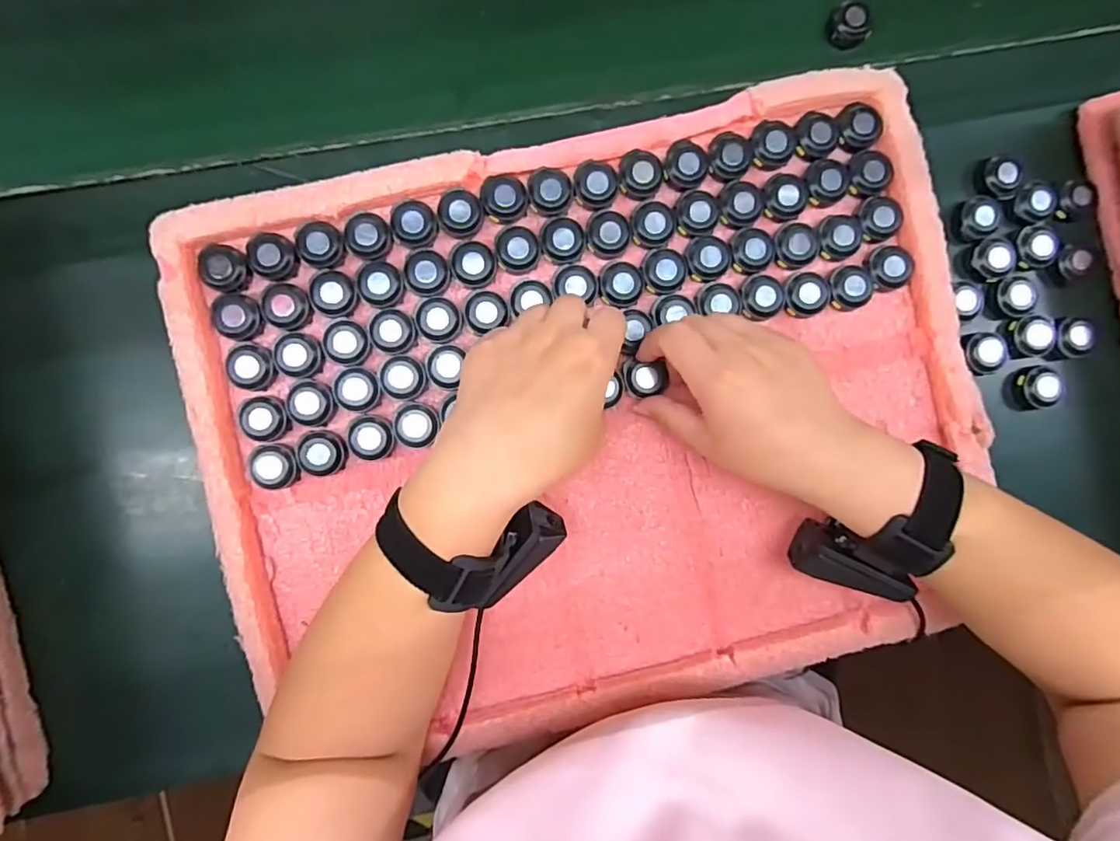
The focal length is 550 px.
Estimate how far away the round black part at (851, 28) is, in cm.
39.9
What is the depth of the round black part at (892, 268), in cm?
37.3
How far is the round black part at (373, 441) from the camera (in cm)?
35.9
